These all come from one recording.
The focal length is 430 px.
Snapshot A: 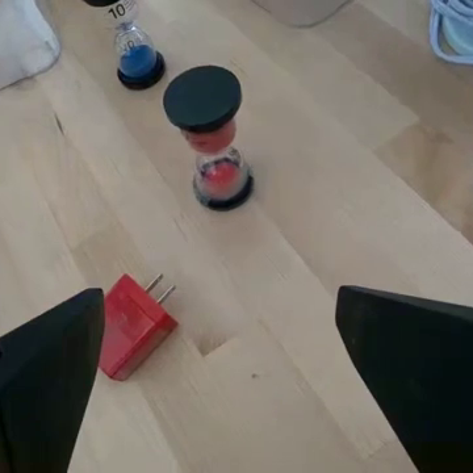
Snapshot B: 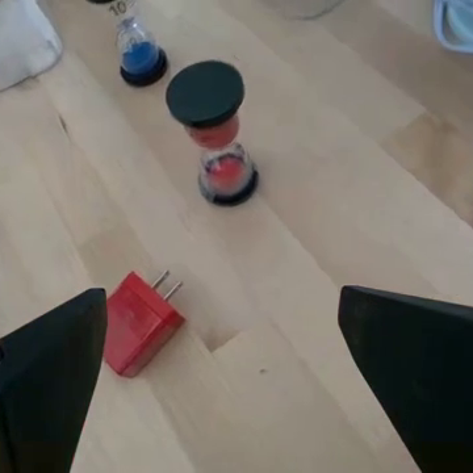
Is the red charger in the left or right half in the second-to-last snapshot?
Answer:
Left
